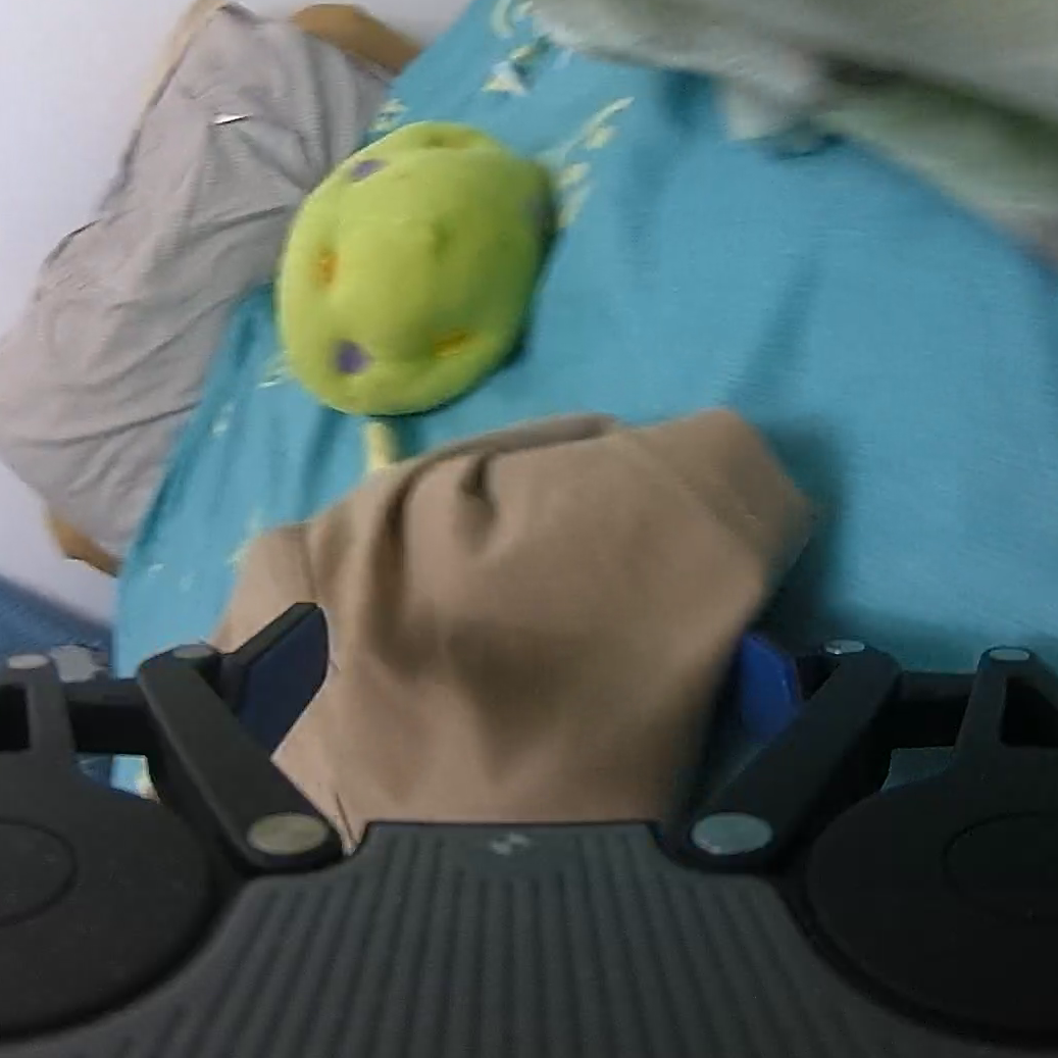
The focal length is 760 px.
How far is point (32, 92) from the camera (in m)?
0.830
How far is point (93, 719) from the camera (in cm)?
7.7
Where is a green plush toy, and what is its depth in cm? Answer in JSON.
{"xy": [408, 273], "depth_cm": 28.1}
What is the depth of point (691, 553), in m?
0.118
